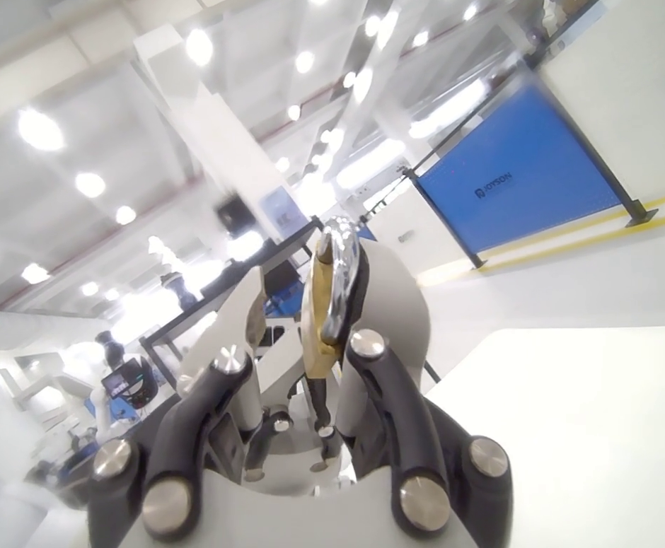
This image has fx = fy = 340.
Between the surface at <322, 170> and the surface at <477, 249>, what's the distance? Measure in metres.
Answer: Close to 3.729 metres.
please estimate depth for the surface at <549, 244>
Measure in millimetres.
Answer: Depth: 2627 millimetres.
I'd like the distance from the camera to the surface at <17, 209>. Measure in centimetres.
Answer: 368.3 centimetres from the camera.
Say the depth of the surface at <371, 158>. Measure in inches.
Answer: I'd say 251.9 inches.
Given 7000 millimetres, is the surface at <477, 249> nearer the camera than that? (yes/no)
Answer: yes
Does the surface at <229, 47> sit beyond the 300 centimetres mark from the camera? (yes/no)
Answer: yes
